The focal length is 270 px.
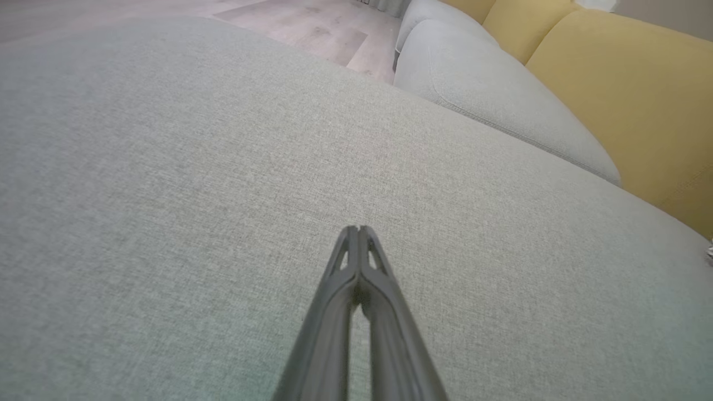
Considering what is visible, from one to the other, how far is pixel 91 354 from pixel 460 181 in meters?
0.27

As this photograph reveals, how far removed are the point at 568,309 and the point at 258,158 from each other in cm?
25.0

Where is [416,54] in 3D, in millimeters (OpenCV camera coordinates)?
(204, -537, 913)

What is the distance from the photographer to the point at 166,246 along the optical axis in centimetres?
14.0

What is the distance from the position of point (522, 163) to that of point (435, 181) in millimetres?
161

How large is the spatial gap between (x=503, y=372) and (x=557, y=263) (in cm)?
11.7

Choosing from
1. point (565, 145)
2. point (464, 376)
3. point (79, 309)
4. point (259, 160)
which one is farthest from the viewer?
point (565, 145)

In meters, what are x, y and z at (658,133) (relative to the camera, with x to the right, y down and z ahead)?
(0.759, -0.199, 0.642)

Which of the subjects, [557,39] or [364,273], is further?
[557,39]

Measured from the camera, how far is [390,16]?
2.98 meters

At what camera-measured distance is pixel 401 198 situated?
212 millimetres

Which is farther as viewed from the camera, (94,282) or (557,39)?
(557,39)

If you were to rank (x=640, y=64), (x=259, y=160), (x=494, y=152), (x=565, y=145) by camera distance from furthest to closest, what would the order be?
(x=640, y=64), (x=565, y=145), (x=494, y=152), (x=259, y=160)

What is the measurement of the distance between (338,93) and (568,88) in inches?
45.61

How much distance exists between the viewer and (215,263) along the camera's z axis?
14.3 cm

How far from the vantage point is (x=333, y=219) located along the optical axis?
180 millimetres

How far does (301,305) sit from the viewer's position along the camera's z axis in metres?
0.14

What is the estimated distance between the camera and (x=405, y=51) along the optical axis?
46.15 inches

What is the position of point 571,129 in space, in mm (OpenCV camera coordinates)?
(539, -208, 664)

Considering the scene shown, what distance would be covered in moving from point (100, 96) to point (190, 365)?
20.6cm

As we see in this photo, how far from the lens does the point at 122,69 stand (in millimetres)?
221

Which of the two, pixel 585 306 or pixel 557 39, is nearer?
pixel 585 306

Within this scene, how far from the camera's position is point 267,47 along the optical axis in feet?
1.15
